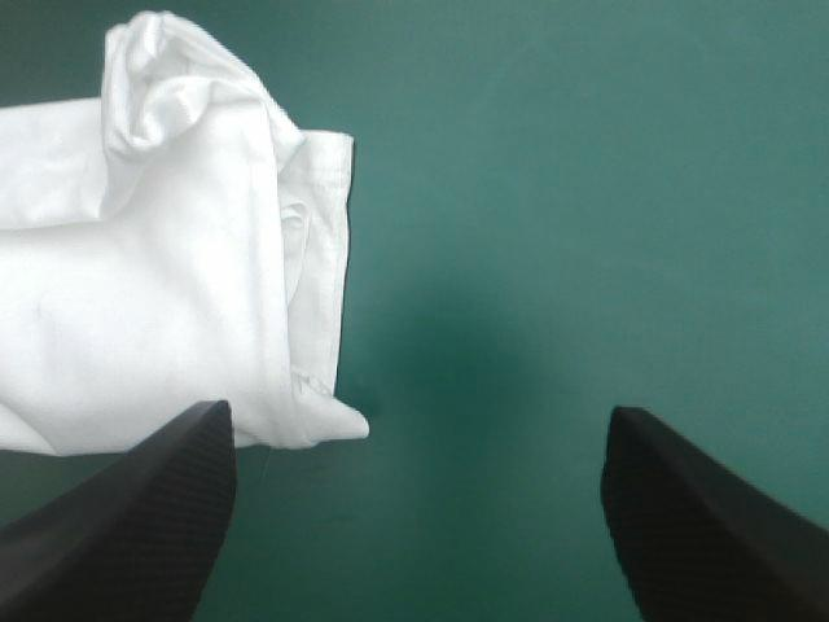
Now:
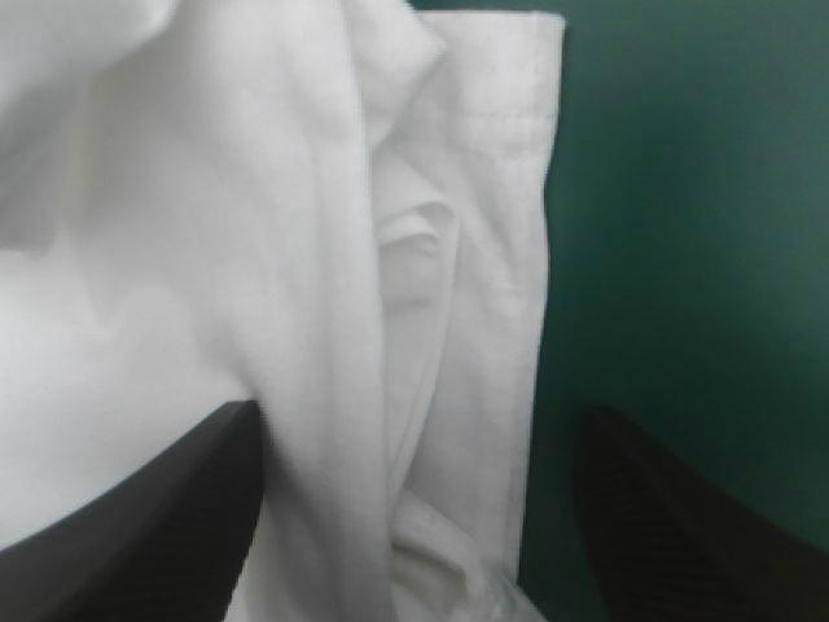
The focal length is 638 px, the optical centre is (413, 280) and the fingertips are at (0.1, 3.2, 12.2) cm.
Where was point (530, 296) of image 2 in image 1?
[340, 250]
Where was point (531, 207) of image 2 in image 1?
[341, 209]
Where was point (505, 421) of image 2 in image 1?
[329, 313]
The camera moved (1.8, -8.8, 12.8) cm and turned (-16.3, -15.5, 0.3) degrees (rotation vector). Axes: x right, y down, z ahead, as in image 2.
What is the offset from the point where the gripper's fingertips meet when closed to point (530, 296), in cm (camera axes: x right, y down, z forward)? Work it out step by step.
In image 1: (340, 250)
Lens distortion: small
With the camera's turn undone = (340, 250) rotated by (16.3, 15.5, -0.3) degrees = (515, 58)
Disparity in y = 58 − 296 = -238 px
Pixels from centre = 58 − 280 = -222 px
Depth = (focal length × move down − pixels from centre × move ahead) ÷ disparity = (638 × (-8.8) − (-222) × 12.8) ÷ (-238) = (-5614.4 − (-2841.6)) ÷ (-238) = -2772.8 ÷ (-238) = 11.7 cm
Right of the camera = (x − centre x) × depth ÷ focal length = (530 − 413) × 11.7 ÷ 638 = 2.1 cm
Down from the camera = (y − centre y) × depth ÷ focal length = (296 − 280) × 11.7 ÷ 638 = 0.3 cm
From the fingertips = (right, down, depth) − fingertips = (2.1, 0.3, 11.7) − (0.1, 3.2, 12.2) = (2.0, -2.9, -0.5) cm
Between the fingers? no
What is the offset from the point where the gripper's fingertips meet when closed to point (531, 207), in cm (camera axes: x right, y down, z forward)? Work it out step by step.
In image 1: (341, 209)
Lens distortion: small
With the camera's turn undone = (341, 209) rotated by (16.3, 15.5, -0.3) degrees = (516, 11)
Disparity in y = 11 − 207 = -196 px
Pixels from centre = 11 − 280 = -269 px
Depth = (focal length × move down − pixels from centre × move ahead) ÷ disparity = (638 × (-8.8) − (-269) × 12.8) ÷ (-196) = (-5614.4 − (-3443.2)) ÷ (-196) = -2171.2 ÷ (-196) = 11.1 cm
Right of the camera = (x − centre x) × depth ÷ focal length = (531 − 413) × 11.1 ÷ 638 = 2.1 cm
Down from the camera = (y − centre y) × depth ÷ focal length = (207 − 280) × 11.1 ÷ 638 = -1.3 cm
From the fingertips = (right, down, depth) − fingertips = (2.1, -1.3, 11.1) − (0.1, 3.2, 12.2) = (2.0, -4.5, -1.1) cm
Between the fingers? no
